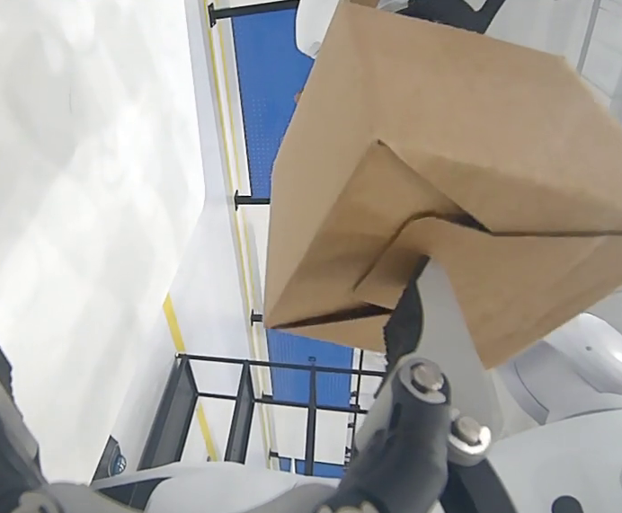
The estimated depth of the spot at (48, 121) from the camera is 0.27 m.
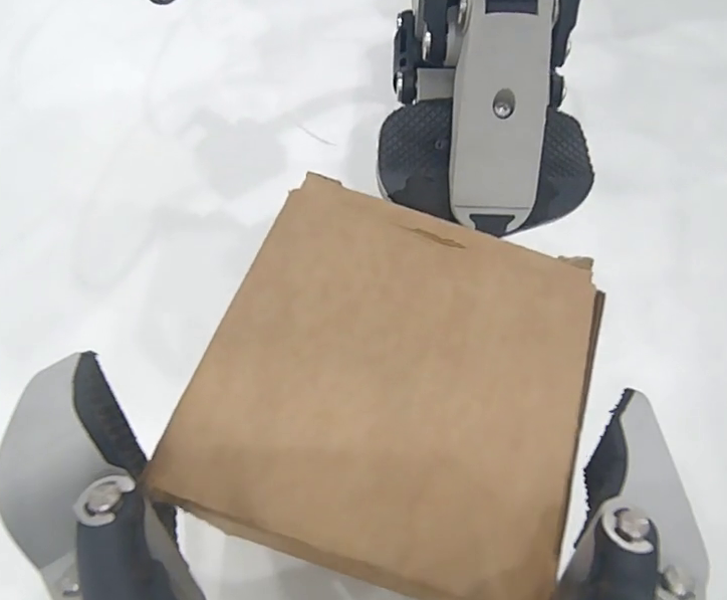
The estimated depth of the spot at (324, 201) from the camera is 0.12 m.
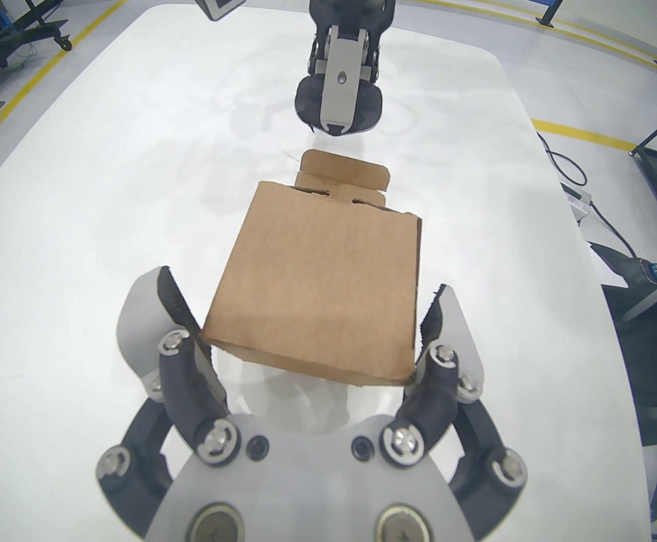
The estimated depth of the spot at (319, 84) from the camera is 0.16 m.
